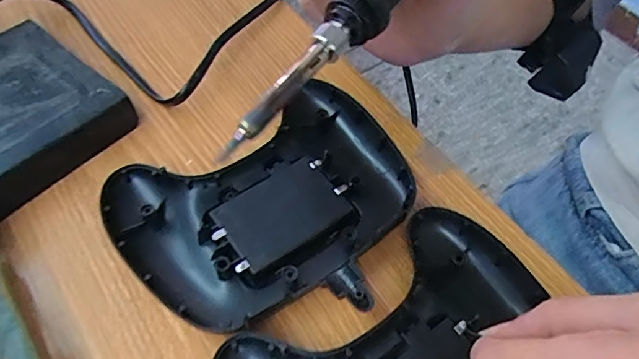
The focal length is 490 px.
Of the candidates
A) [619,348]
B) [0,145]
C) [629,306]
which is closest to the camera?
[619,348]

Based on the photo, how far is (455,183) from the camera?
0.237 metres

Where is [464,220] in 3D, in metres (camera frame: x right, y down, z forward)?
(0.060, 0.017, 0.204)

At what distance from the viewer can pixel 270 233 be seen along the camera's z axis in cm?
20.2

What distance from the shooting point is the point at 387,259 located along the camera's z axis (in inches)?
8.42

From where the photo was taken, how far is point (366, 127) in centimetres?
23.6

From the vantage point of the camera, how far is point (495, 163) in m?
1.206

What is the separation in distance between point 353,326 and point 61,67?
187 mm

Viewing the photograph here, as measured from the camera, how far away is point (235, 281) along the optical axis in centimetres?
19.5

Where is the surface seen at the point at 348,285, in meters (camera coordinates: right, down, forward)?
(0.011, 0.041, 0.190)

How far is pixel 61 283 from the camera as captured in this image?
20.0 centimetres

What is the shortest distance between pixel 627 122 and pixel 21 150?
0.339 metres

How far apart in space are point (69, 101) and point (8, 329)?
0.349ft

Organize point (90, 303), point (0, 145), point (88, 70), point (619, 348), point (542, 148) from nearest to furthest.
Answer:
point (619, 348) < point (90, 303) < point (0, 145) < point (88, 70) < point (542, 148)

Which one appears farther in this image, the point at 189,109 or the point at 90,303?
the point at 189,109

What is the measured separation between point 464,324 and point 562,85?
0.242 meters

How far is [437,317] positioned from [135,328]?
0.116m

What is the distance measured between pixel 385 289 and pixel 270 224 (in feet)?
0.179

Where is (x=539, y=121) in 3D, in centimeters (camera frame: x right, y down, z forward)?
(56.9, -15.2, 127.9)

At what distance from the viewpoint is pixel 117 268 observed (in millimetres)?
203

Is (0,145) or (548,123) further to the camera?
(548,123)

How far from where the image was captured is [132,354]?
18.4cm

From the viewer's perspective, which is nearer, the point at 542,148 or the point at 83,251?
the point at 83,251
